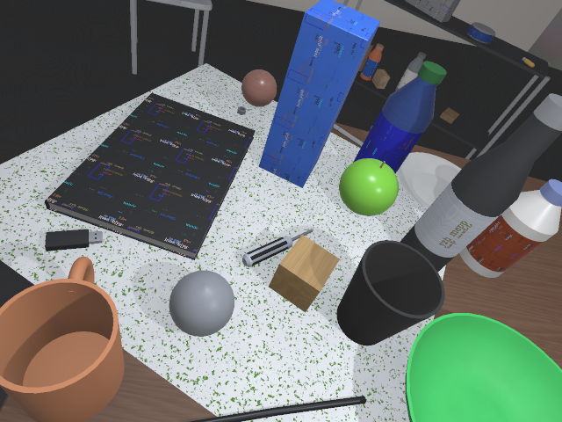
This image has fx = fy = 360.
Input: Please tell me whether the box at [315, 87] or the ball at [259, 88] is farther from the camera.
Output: The ball
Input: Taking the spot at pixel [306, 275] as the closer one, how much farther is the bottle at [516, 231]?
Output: 7.4 centimetres
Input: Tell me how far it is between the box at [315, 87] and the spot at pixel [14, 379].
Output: 36.7 centimetres
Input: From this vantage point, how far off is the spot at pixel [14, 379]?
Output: 25.2 centimetres
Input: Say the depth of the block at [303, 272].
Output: 35.3 centimetres
